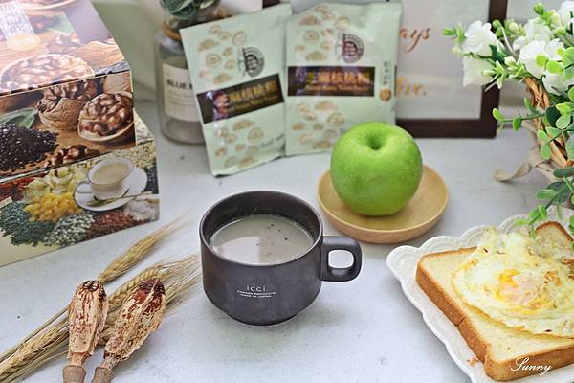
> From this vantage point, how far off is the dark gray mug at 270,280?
Roughly 91.9cm.
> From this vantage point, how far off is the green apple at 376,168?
Roughly 101.7cm.
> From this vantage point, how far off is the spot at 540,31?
Roughly 100.0cm.
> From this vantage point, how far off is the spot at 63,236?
Roughly 102.5cm.
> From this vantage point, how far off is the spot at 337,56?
Roughly 111.3cm.
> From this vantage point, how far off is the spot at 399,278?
Roughly 98.3cm.
